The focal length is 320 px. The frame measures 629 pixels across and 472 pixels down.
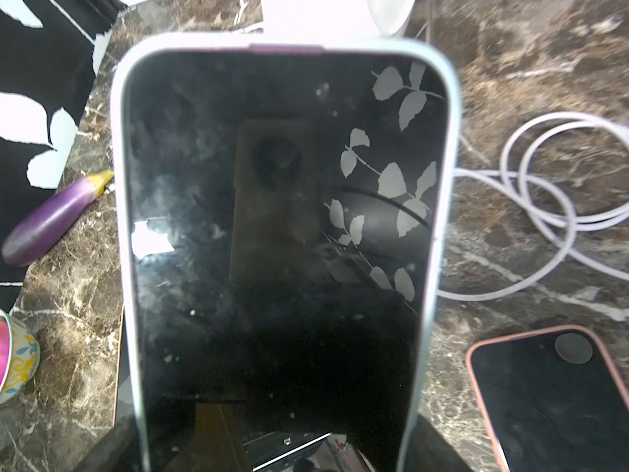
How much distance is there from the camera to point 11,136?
0.435 m

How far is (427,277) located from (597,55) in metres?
0.299

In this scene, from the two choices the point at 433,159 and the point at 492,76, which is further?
the point at 492,76

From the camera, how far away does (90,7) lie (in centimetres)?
52.6

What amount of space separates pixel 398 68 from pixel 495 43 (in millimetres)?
292

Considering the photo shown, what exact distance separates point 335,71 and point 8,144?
60.7 centimetres

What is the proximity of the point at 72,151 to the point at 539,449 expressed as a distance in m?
0.633

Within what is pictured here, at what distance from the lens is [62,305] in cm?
38.5

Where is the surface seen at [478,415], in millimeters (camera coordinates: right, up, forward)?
(109, -115, 237)

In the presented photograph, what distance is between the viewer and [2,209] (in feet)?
1.420

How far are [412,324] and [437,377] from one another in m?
0.191

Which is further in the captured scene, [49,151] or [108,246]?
[49,151]

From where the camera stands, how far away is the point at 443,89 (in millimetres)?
76

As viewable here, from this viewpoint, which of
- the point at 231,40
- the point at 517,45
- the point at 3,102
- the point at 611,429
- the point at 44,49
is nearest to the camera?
the point at 231,40

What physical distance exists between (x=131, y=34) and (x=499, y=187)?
57.0 centimetres

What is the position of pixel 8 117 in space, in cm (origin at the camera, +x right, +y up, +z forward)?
(-47.0, 17.1, 43.1)

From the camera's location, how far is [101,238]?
394mm

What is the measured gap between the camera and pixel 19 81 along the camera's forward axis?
0.438 meters

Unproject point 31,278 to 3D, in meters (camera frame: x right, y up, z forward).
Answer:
(-0.421, -0.059, 0.417)

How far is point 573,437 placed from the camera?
0.214 meters

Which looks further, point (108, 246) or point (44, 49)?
point (44, 49)

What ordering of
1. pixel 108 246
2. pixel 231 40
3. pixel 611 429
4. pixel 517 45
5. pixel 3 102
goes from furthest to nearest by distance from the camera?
pixel 3 102 > pixel 108 246 > pixel 517 45 > pixel 611 429 > pixel 231 40

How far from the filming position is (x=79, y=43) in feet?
1.688
